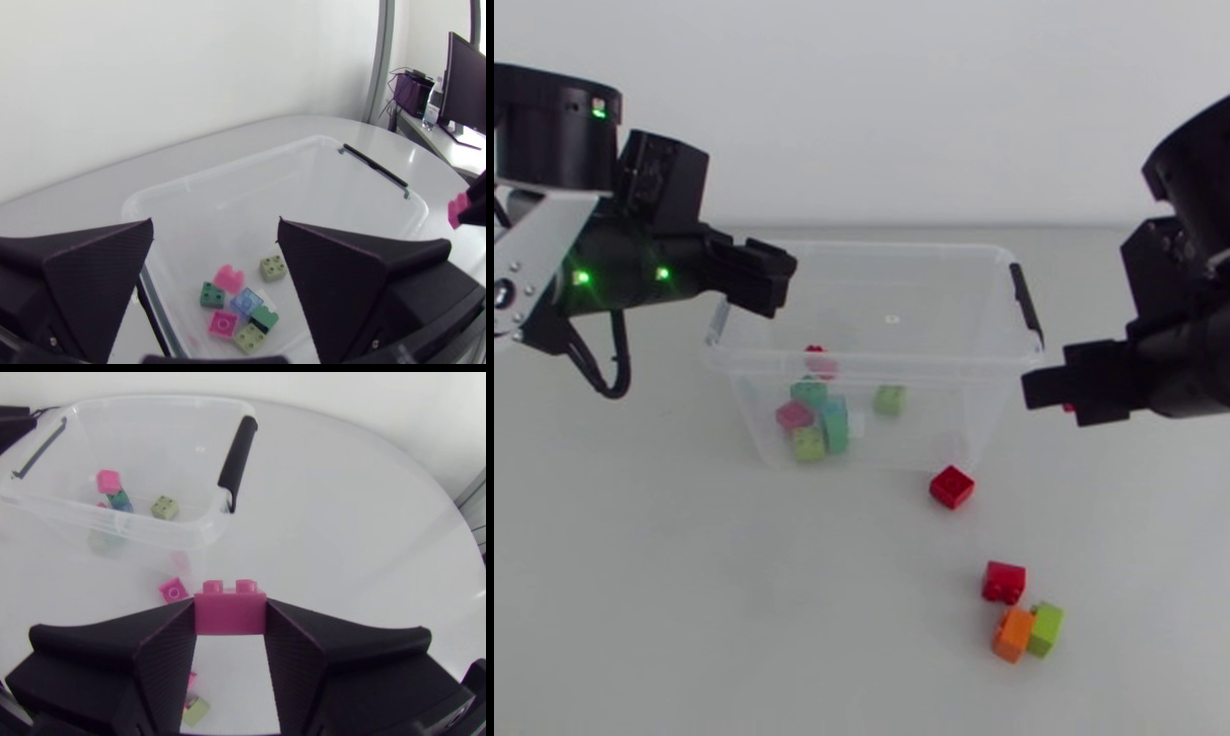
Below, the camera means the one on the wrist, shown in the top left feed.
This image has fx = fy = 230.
The photo places the container at column 204, row 187 at a depth of 232 mm.
The photo places the handle bar at column 374, row 167 at a depth of 256 mm.
The photo places point column 331, row 151 at a depth of 306 mm.
The photo places point column 102, row 277 at a depth of 58 mm.
The photo places point column 85, row 28 at a depth of 320 mm.
The photo places point column 163, row 333 at a depth of 112 mm.
Along the camera's viewing axis, point column 305, row 55 is 746 mm out.
Between the container at column 204, row 187 and the handle bar at column 374, row 167, the distance is 208 mm.
